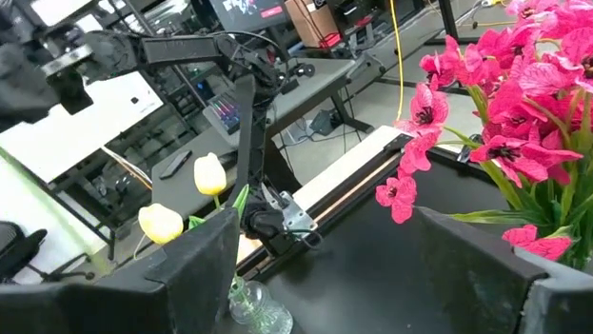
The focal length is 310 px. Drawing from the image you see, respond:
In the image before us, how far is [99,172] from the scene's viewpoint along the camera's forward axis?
300.3 centimetres

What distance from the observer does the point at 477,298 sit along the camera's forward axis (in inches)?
2.84

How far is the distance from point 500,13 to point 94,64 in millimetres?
3713

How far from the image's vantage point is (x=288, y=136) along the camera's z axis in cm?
307.3

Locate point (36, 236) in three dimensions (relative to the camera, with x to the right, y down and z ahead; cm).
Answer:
(-222.1, 59.3, 265.6)

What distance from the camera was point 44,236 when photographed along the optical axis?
272.5cm

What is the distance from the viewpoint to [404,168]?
0.193 meters

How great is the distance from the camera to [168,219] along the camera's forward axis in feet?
1.074

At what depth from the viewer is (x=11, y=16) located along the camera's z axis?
0.349 metres

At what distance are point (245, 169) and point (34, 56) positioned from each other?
1.080 ft

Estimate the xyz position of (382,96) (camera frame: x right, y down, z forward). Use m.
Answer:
(0.795, -0.654, 2.844)

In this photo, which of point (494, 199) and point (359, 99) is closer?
point (494, 199)

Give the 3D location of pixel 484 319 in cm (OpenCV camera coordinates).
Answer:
(4.4, 3.5, 7.0)

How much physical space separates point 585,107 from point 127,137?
329.2cm

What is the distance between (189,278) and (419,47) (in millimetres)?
3682

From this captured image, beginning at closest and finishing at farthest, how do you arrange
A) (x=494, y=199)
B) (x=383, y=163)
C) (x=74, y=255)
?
(x=494, y=199) < (x=383, y=163) < (x=74, y=255)

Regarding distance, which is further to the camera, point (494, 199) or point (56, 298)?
point (494, 199)

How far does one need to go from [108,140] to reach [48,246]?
1.134m

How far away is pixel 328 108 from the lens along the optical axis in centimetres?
297.0

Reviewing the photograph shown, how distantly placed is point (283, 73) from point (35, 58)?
2.687 feet

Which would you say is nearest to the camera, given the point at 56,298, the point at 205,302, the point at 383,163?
the point at 56,298

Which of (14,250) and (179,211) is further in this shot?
(14,250)

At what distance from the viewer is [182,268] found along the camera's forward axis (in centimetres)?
6.4
